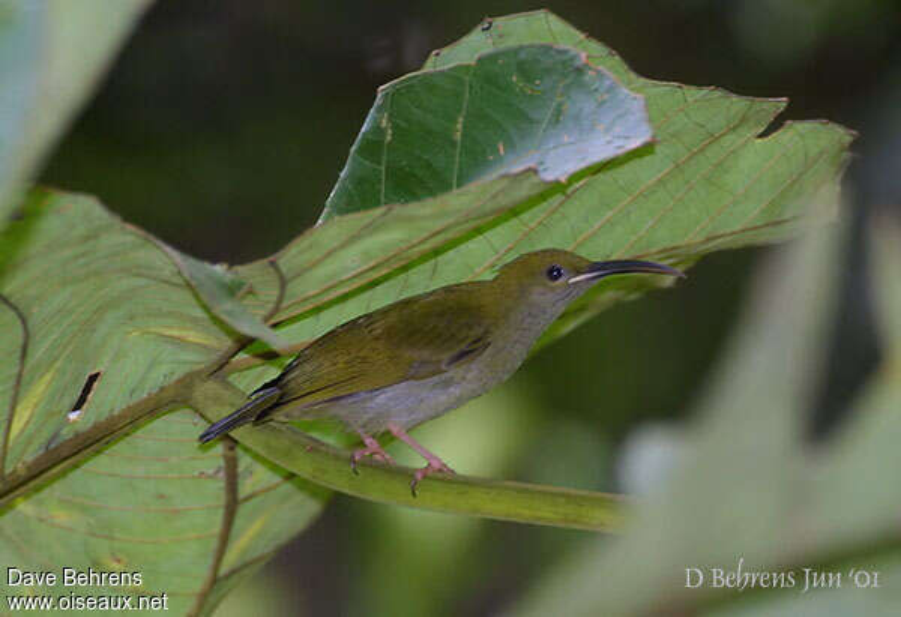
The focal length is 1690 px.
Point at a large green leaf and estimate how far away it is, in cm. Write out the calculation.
Location: (577, 215)
Edges: (248, 278), (852, 134)
Size in pixels = √((852 − 248)² + (278 − 134)²) = 621 px
Actual size ≈ 18.3 cm
Depth = focal length × actual size ÷ size in pixels = 1690 × 18.3 ÷ 621 = 49.8 cm
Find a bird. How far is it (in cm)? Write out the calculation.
Location: (428, 353)
Edges: (198, 439), (671, 267)
Size in pixels = √((671 − 198)² + (439 − 267)²) = 503 px
Actual size ≈ 18.8 cm
Depth = focal length × actual size ÷ size in pixels = 1690 × 18.8 ÷ 503 = 63.2 cm
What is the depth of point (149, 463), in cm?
53.6
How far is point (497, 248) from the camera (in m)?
0.507
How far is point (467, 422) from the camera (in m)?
0.746
